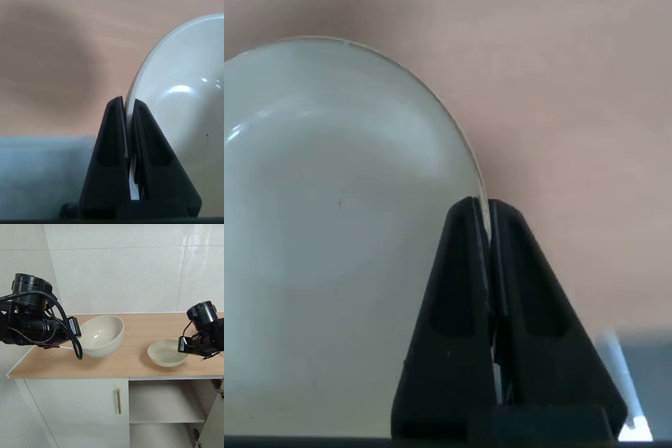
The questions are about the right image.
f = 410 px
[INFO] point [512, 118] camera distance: 20.3 cm
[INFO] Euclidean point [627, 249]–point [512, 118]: 8.4 cm
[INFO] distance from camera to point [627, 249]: 18.8 cm
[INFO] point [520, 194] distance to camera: 19.9 cm
